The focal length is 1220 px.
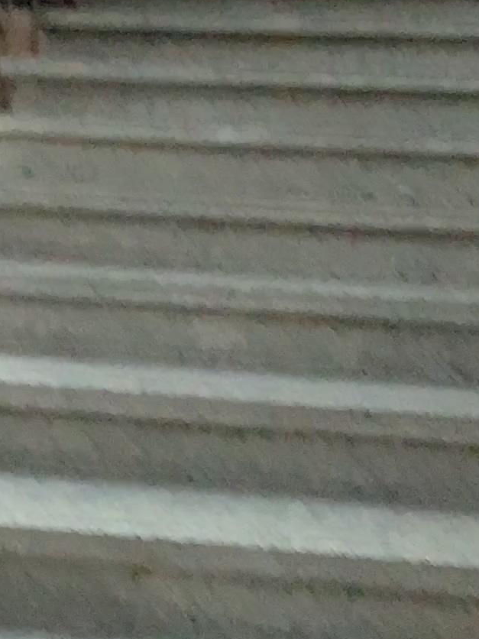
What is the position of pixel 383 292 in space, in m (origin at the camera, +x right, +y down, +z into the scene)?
(0.28, -0.05, 2.41)

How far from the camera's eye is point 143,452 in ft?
6.65

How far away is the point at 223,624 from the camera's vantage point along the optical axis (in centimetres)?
175

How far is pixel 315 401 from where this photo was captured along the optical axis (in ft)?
7.00

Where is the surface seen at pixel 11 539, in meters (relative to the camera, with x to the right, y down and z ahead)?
(-0.33, 0.32, 1.76)

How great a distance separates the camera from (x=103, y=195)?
284 centimetres

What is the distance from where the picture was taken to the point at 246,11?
12.1 ft

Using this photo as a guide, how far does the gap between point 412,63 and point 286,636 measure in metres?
1.96

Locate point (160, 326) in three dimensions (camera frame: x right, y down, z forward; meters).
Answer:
(-0.15, 0.01, 2.37)

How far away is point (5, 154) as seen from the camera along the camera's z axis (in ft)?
9.60

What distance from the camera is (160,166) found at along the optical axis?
293 cm

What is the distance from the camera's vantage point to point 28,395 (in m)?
2.04

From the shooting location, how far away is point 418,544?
185cm
